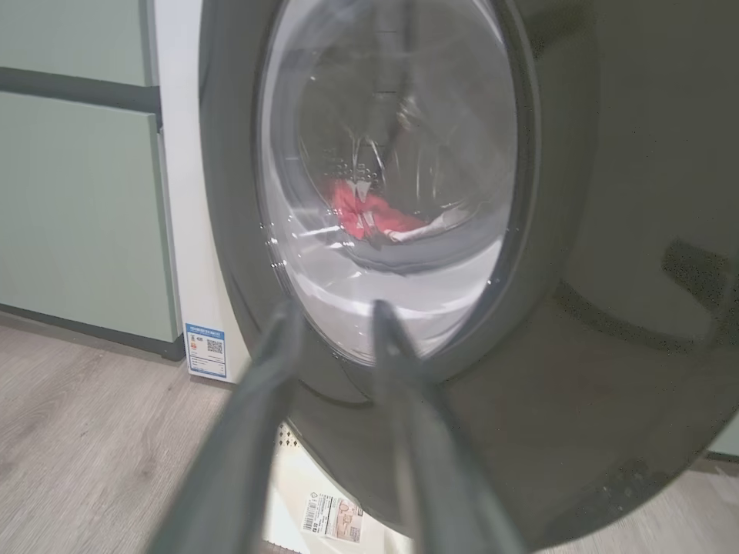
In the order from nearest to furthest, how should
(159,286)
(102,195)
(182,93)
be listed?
(182,93) → (102,195) → (159,286)

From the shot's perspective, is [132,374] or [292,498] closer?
[292,498]

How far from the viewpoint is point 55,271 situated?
0.604m

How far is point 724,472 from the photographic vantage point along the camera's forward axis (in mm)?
761

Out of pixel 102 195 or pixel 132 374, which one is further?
pixel 132 374

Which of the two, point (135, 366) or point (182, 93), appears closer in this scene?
point (182, 93)

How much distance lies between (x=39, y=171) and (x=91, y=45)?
0.694ft

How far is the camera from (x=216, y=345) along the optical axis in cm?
63.8

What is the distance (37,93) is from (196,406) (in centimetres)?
53.5

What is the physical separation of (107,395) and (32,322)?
0.299 metres

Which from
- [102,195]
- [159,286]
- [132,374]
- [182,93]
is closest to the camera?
[182,93]

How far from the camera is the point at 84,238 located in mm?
565

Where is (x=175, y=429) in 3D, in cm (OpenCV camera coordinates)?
(-33.1, 26.2, 61.6)

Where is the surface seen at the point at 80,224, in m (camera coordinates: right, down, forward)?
(-0.444, -0.082, 0.553)

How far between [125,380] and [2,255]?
30.0cm

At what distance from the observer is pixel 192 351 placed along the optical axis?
0.654m

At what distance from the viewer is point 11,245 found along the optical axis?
58.6 centimetres

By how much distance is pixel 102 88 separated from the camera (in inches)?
18.01

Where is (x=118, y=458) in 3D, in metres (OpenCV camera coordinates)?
(-0.395, 0.286, 0.555)

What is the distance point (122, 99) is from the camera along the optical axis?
46.3 cm

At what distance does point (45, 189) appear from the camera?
53.0 cm

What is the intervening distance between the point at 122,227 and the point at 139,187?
7.9 centimetres

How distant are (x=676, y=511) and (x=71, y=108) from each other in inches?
45.40
